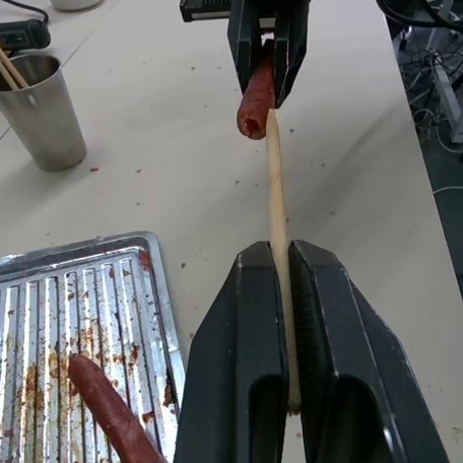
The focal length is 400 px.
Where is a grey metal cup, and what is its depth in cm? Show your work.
Position in the image: (40, 112)
Opposite edges: (14, 129), (67, 93)
Apparent size = sqrt((67 - 14)**2 + (129 - 93)**2) = 64 px
Physical size ~ 5.5 cm
Distance = focal length * physical size / apparent size = 400 * 5.5 / 64 = 34.4 cm
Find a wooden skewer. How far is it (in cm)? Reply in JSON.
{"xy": [276, 191], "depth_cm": 11.3}
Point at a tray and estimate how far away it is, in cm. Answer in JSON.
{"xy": [7, 412], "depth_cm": 23.1}
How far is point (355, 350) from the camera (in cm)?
6.2
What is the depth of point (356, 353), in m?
0.06
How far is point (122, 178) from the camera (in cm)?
36.0
